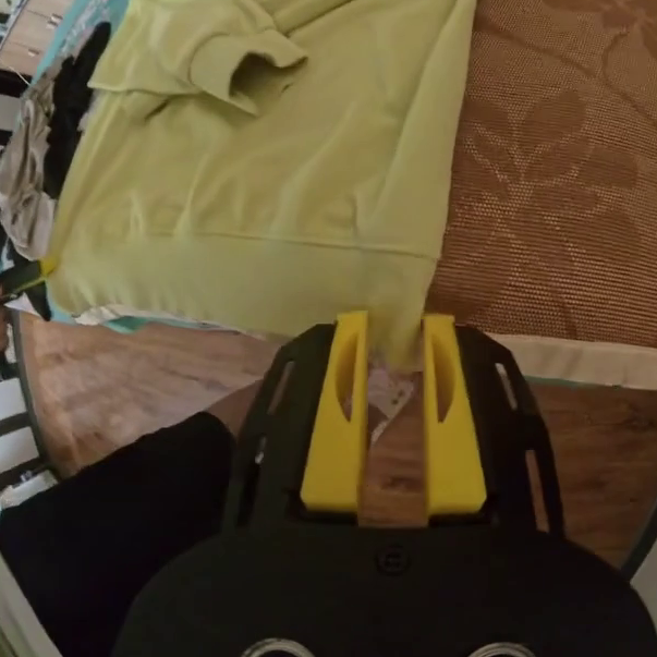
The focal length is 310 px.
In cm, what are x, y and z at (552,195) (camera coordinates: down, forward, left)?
(-8.4, 14.6, -13.7)

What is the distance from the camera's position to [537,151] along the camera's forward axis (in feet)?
0.485

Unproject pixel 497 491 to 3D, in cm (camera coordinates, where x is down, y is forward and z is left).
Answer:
(3.7, 5.5, -3.6)

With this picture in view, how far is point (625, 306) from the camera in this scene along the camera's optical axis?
0.422ft

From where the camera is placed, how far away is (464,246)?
171mm

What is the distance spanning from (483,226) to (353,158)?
3.84 inches

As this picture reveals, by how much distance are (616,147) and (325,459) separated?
0.250 meters

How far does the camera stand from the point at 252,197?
0.217 m

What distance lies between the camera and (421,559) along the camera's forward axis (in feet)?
0.143

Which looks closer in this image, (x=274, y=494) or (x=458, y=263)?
(x=274, y=494)

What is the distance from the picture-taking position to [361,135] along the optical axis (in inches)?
7.34

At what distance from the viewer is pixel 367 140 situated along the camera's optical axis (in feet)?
0.609

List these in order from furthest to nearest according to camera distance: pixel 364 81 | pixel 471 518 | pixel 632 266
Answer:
1. pixel 364 81
2. pixel 632 266
3. pixel 471 518

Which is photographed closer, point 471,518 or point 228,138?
point 471,518

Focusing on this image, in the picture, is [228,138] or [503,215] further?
[228,138]

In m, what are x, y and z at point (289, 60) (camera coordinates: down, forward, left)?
(-0.220, 0.199, 0.044)

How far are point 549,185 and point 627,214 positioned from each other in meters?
0.058

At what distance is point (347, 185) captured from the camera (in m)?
0.191

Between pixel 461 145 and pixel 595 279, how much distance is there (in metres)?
0.123

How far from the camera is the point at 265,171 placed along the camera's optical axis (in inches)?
8.49

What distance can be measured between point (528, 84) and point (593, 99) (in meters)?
0.050

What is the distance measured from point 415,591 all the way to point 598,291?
187 mm

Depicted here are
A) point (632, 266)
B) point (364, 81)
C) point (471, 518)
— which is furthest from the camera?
point (364, 81)
